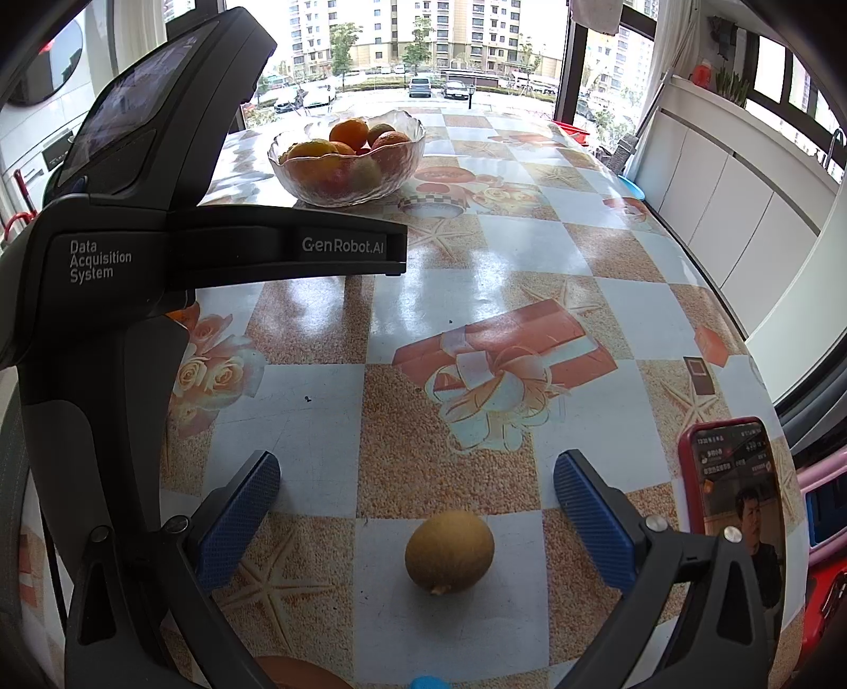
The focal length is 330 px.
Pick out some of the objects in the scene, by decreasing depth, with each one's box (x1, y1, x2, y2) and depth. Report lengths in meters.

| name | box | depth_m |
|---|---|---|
| parked car | [408, 76, 432, 98] | 2.247 |
| parked car | [444, 81, 470, 100] | 2.243 |
| parked car | [303, 83, 336, 108] | 2.209 |
| parked car | [274, 86, 305, 113] | 2.113 |
| orange fruit | [329, 118, 368, 150] | 0.227 |
| orange fruit | [371, 131, 410, 149] | 0.198 |
| clear glass bowl | [268, 110, 426, 208] | 0.185 |
| orange fruit | [286, 139, 337, 160] | 0.178 |
| brown round fruit | [405, 510, 495, 595] | 0.077 |

